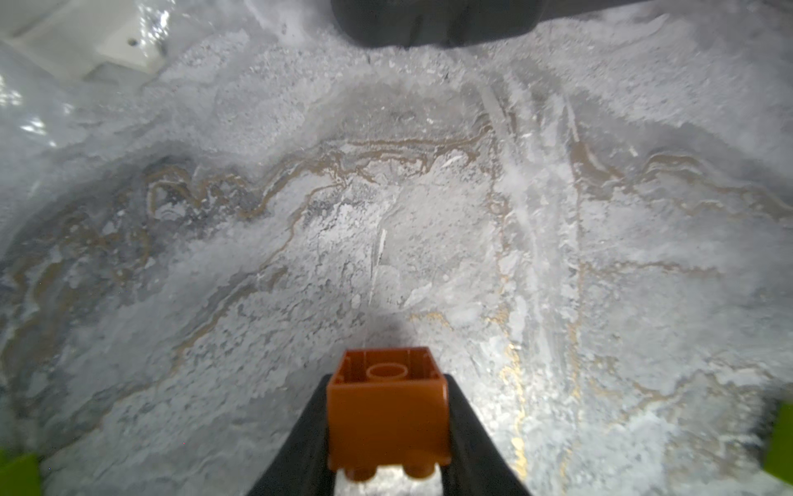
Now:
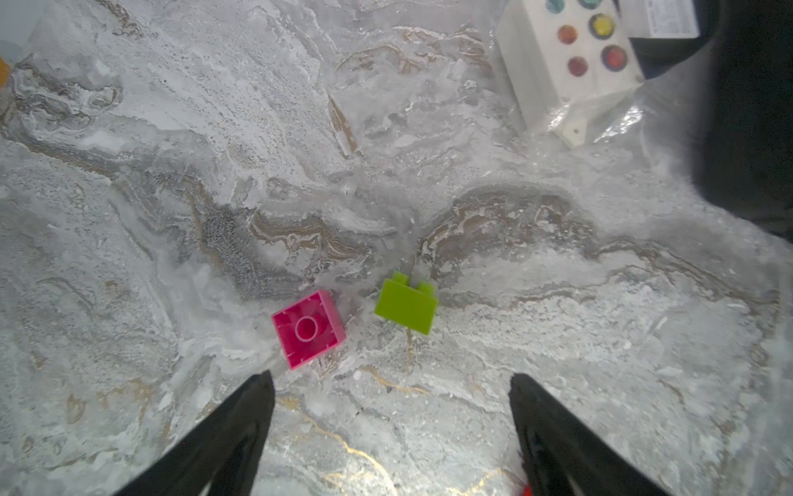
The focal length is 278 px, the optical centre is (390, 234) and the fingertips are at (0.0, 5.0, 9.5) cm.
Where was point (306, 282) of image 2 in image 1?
out of view
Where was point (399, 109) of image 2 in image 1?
out of view
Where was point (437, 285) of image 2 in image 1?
[35, 424]
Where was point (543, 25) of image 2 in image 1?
out of view
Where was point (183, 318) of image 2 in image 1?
out of view
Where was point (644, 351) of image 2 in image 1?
[378, 292]
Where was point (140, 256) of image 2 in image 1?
out of view
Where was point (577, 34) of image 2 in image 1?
out of view
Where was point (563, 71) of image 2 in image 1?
out of view
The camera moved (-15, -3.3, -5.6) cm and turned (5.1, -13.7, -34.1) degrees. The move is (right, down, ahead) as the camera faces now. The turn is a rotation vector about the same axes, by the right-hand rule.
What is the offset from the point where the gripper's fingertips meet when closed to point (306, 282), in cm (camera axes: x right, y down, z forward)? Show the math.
In image 1: out of view, so can't triangulate
Estimated depth ≈ 18.8 cm
Right of the camera = (x - centre x) · depth / focal length = (306 - 390) · 18.8 / 278 = -5.7 cm
Down from the camera = (y - centre y) · depth / focal length = (282 - 234) · 18.8 / 278 = 3.2 cm
From the fingertips = (right, down, depth) - fingertips = (-5.7, 3.2, 18.8) - (0.0, 5.0, 9.5) = (-5.7, -1.8, 9.3) cm
Is that point where the fingertips would close? no
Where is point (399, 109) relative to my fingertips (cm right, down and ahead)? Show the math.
In image 1: out of view, so can't triangulate
Estimated depth ≈ 20.9 cm
Right of the camera ≈ 0.7 cm
Down from the camera ≈ -8.8 cm
From the fingertips = (right, down, depth) - fingertips = (0.7, -8.8, 20.9) - (0.0, 5.0, 9.5) = (0.7, -13.8, 11.4) cm
Is that point where the fingertips would close? no
